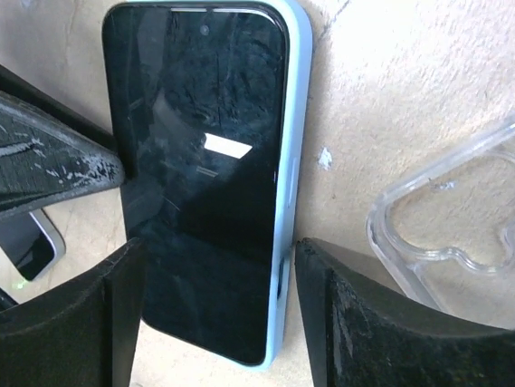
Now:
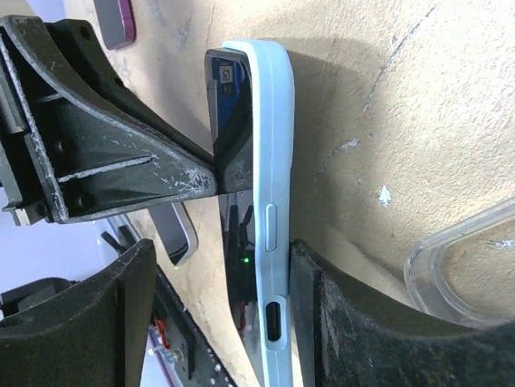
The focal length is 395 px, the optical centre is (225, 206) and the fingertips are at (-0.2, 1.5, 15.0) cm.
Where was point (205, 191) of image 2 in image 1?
[109, 182]
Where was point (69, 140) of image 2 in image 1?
out of view
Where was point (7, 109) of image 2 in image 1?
out of view
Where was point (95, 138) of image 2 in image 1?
out of view
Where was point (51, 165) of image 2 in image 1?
out of view
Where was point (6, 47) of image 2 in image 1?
out of view
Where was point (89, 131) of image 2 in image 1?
out of view
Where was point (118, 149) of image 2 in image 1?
out of view
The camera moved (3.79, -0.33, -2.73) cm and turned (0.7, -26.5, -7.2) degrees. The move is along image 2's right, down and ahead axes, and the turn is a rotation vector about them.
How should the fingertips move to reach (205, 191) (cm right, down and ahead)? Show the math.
Same point in image 1: (109, 182)
Lens distortion: small
With the camera's turn undone = (109, 182) rotated by (-0.7, 26.5, 7.2) degrees = (299, 185)
Parallax in x = 299 - 205 = 94 px
Pixels from centre = 299 - 225 = 74 px
Depth = (focal length × move right - pixels from centre × move ahead) / parallax = (395 × 3.79 - 74 × (-2.73)) / 94 = (1497.05 - (-202.02)) / 94 = 1699.07 / 94 = 18.1 cm
Right of the camera = (x - centre x) × depth / focal length = (205 - 225) × 18.1 / 395 = -0.9 cm
Down from the camera = (y - centre y) × depth / focal length = (191 - 206) × 18.1 / 395 = -0.7 cm
From the fingertips = (right, down, depth) - fingertips = (-0.9, -0.7, 18.1) - (-0.2, 1.5, 15.0) = (-0.7, -2.2, 3.1) cm
Between the fingers? no
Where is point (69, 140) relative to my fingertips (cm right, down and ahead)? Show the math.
Same point in image 1: out of view, so can't triangulate
Depth by eye ≈ 19.8 cm
Right of the camera = (x - centre x) × depth / focal length = (69 - 225) × 19.8 / 395 = -7.8 cm
Down from the camera = (y - centre y) × depth / focal length = (140 - 206) × 19.8 / 395 = -3.3 cm
From the fingertips = (right, down, depth) - fingertips = (-7.8, -3.3, 19.8) - (-0.2, 1.5, 15.0) = (-7.6, -4.8, 4.8) cm
Between the fingers? no
